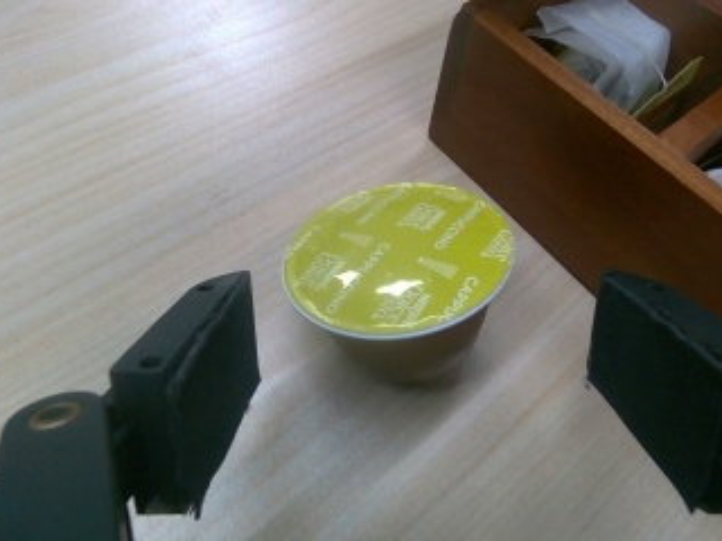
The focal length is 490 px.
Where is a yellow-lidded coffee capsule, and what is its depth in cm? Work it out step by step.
Pixel: (398, 264)
Opposite edges: (285, 260), (513, 260)
Apparent size = 513 - 285 = 228 px
Physical size ~ 5.3 cm
Distance = focal length * physical size / apparent size = 490 * 5.3 / 228 = 11.4 cm
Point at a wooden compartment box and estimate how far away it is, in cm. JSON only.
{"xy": [596, 215], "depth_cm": 13.4}
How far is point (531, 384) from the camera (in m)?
0.139
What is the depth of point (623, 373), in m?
0.081
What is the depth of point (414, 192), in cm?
11.9
